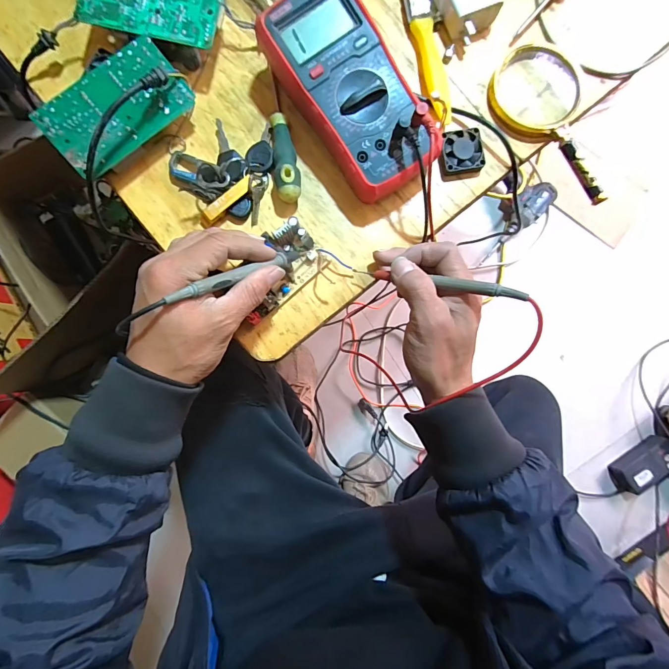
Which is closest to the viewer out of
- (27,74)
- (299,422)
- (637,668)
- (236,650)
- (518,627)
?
(637,668)

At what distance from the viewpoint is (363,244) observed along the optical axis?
0.358m

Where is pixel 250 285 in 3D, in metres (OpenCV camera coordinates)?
(-0.064, -0.037, 0.278)

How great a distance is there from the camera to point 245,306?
0.903 ft

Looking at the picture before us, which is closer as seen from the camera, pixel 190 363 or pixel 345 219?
pixel 190 363

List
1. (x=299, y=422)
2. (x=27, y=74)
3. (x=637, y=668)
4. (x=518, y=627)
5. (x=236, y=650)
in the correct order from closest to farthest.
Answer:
(x=637, y=668), (x=518, y=627), (x=27, y=74), (x=236, y=650), (x=299, y=422)

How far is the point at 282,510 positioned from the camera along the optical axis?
0.401 meters

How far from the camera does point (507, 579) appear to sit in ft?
0.903

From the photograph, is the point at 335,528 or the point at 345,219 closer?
the point at 345,219

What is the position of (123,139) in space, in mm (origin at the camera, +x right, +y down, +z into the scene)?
(-190, -175, 330)

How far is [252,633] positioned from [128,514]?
10.01 inches

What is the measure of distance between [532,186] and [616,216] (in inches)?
10.04

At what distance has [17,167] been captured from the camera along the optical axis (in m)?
0.748

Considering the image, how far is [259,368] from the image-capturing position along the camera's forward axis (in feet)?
1.456

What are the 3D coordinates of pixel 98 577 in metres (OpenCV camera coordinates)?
(-0.159, 0.164, 0.247)

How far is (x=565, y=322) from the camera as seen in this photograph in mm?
950

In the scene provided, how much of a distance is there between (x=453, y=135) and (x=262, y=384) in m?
0.330

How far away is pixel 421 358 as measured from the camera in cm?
29.2

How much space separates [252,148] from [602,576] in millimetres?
454

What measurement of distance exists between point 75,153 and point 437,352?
0.357 metres

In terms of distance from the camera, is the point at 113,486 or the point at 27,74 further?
the point at 27,74

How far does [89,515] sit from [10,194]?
83.9cm

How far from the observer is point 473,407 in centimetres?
29.6
